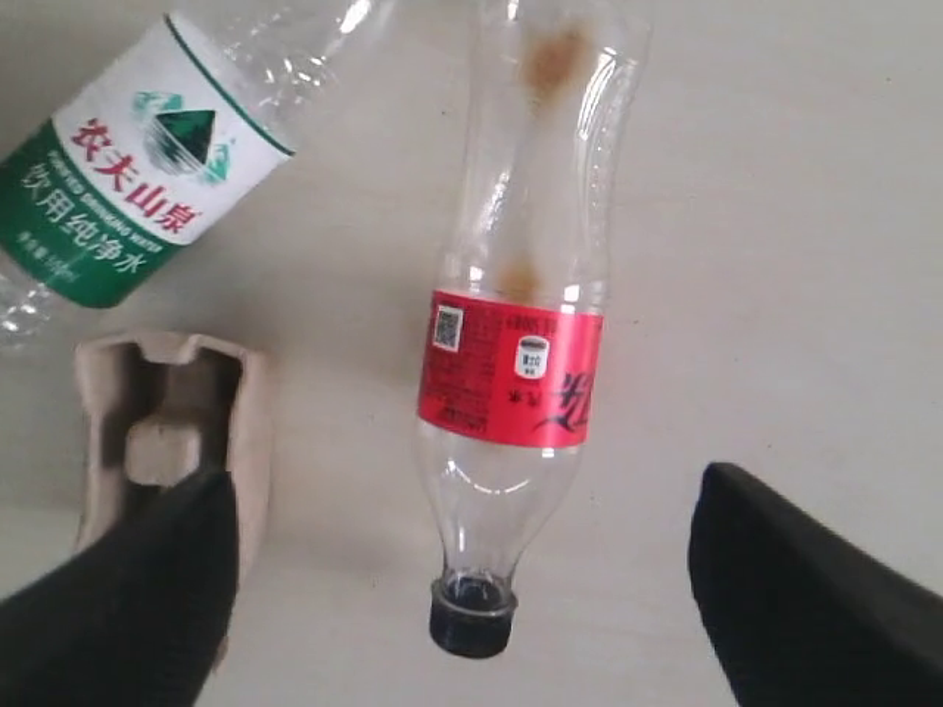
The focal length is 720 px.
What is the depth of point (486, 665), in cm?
30.2
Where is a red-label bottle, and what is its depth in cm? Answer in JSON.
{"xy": [509, 383], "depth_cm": 23.2}
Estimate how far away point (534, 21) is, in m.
0.282
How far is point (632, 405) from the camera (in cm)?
28.9
